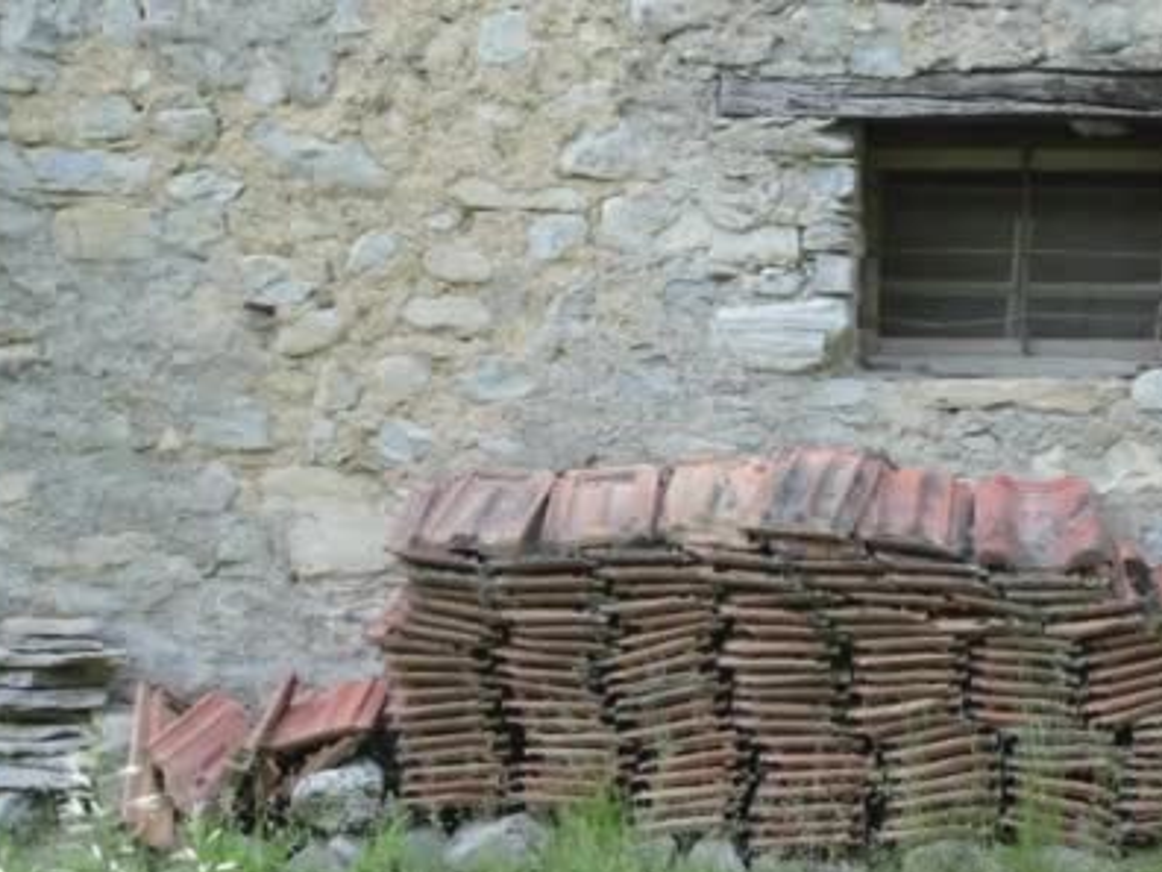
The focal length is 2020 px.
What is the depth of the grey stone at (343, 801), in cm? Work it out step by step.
Endpoints: (289, 796), (386, 796)
Physical span ≈ 22.0 cm
Apparent span = 386 − 289 = 97 px
Depth = focal length × physical span ÷ apparent span = 2020 × 22.0 ÷ 97 = 458.1 cm
